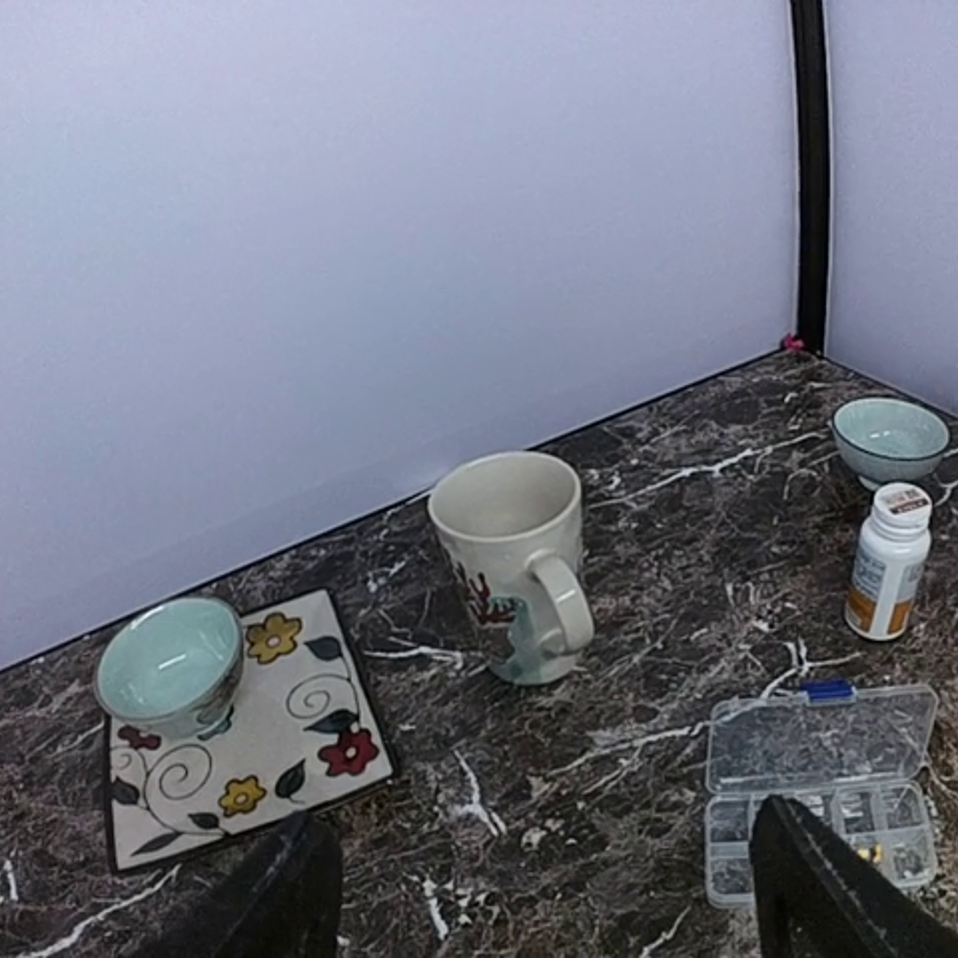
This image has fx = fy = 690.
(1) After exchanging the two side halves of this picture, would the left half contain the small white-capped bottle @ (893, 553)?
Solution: yes
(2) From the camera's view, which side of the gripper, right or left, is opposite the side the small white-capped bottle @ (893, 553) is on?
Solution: left
